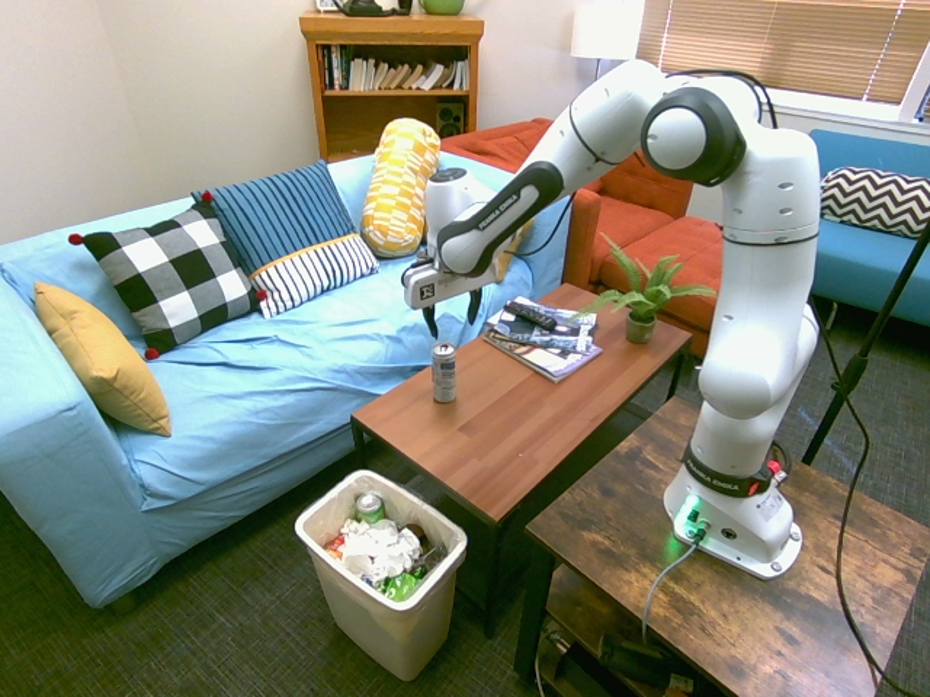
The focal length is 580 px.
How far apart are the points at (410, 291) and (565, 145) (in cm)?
41.6
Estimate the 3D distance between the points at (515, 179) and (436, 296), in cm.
35.2
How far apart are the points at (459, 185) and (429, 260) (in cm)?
16.5
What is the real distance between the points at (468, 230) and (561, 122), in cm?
20.7
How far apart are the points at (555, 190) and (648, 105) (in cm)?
16.2
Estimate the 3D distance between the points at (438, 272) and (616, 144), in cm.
43.1
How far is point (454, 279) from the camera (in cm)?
112.6
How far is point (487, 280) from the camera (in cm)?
117.4
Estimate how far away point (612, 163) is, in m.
0.81
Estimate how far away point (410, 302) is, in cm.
110.4
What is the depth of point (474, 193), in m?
0.98
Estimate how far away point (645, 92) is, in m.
0.72
